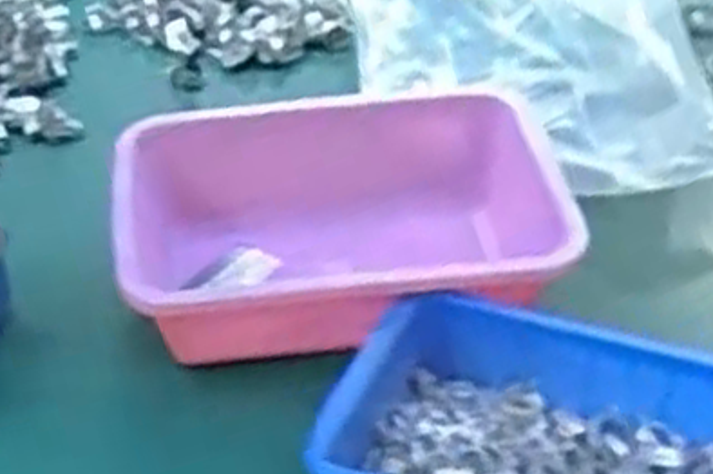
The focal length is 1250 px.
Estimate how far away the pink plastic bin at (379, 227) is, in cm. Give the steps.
Edge pixels: (112, 256), (581, 208)
Real size ≈ 33.9 cm
Size in the image = √((581 − 112)² + (256 − 208)²) = 471 px
Depth = focal length × real size ÷ size in the image = 1250 × 33.9 ÷ 471 = 90.0 cm
